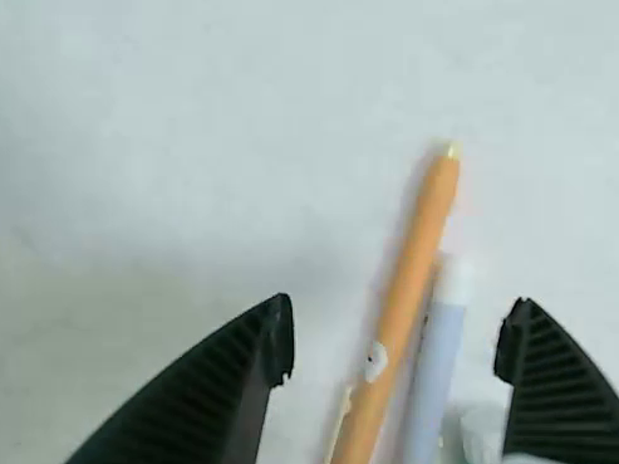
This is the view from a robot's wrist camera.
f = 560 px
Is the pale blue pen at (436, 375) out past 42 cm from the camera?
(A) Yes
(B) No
(B) No

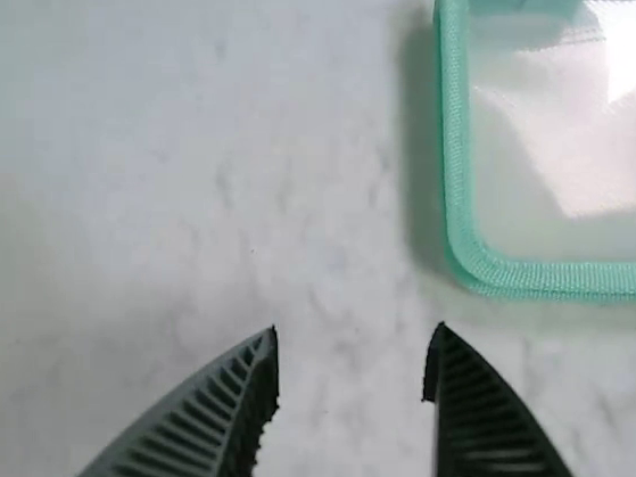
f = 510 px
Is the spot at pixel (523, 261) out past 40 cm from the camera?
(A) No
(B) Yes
(A) No

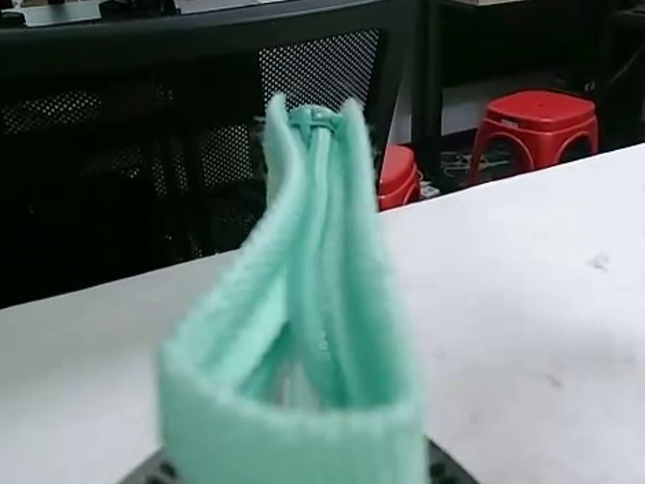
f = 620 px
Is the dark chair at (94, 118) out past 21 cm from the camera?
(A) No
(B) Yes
(B) Yes

